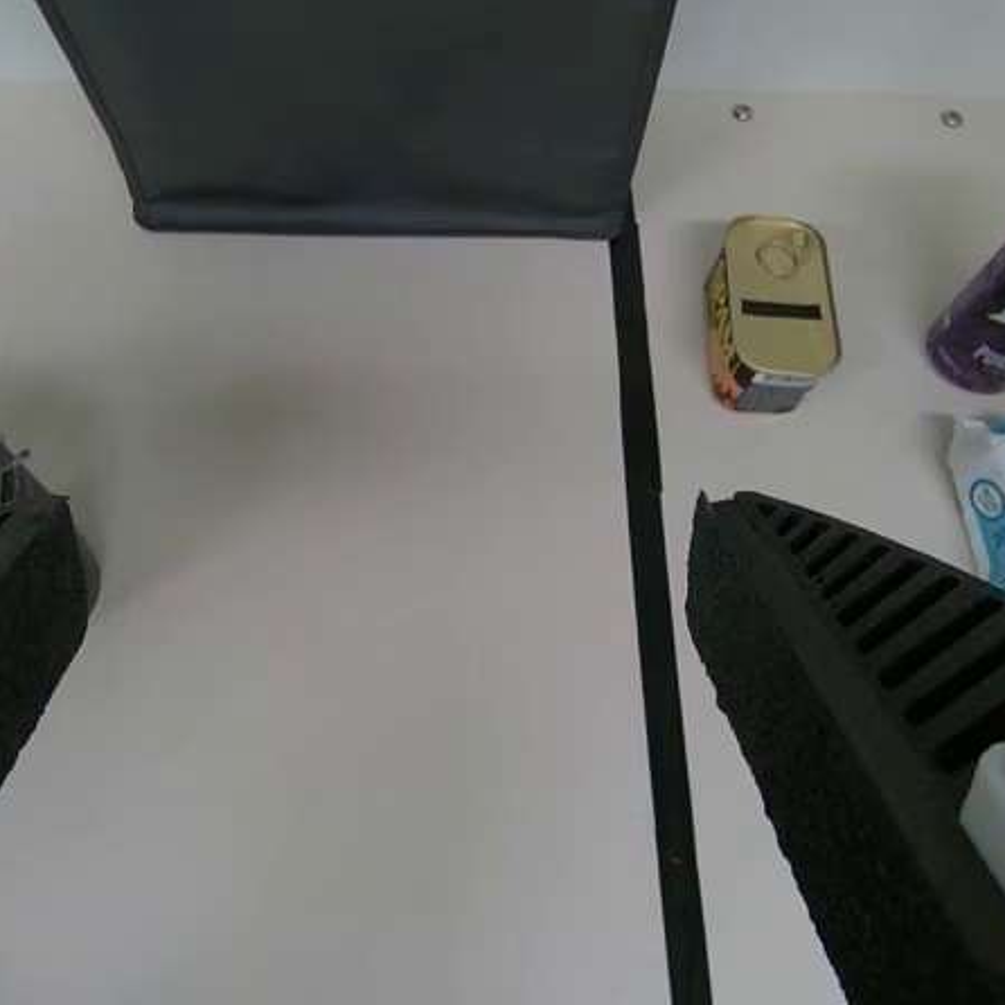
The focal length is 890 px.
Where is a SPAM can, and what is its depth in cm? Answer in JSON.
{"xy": [771, 296], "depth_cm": 46.9}
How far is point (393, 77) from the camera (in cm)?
43.5
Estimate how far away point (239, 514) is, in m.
0.46
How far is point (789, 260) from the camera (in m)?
0.48
